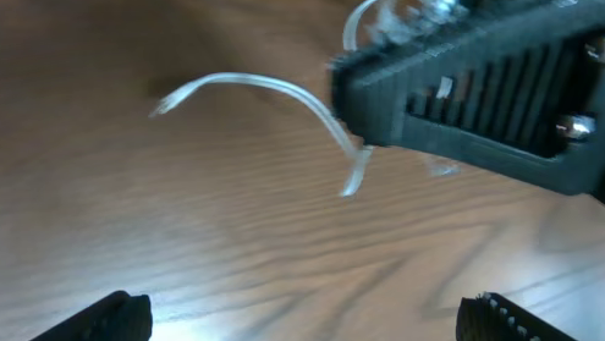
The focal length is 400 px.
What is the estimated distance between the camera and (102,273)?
7.89 inches

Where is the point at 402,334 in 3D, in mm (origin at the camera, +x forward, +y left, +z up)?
(285, -73, -119)

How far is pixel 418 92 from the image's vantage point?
0.09m

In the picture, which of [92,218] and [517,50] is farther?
[92,218]

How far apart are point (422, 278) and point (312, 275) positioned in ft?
0.31

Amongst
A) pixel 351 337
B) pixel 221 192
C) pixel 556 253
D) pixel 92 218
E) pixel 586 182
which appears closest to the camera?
pixel 586 182

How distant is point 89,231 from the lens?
0.20m

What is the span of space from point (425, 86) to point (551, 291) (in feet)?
1.20

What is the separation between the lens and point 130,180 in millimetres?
208

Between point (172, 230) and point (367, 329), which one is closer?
point (172, 230)

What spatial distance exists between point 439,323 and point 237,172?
19.6cm

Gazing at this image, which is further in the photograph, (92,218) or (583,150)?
(92,218)

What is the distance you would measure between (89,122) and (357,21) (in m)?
0.18

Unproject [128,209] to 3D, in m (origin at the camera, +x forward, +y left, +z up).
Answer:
(0.207, 0.090, -0.020)

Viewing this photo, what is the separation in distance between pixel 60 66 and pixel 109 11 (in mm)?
38

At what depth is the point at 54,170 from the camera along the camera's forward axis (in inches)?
7.59

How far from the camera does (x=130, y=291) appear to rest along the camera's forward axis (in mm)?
206

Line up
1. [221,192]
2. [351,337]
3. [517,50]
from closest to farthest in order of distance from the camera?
[517,50] → [221,192] → [351,337]

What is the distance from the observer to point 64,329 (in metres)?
0.07

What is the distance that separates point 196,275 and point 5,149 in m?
0.11

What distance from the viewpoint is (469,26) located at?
0.09m

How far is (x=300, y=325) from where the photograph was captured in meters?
0.25

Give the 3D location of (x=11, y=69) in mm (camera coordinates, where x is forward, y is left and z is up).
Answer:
(187, 137, 48)
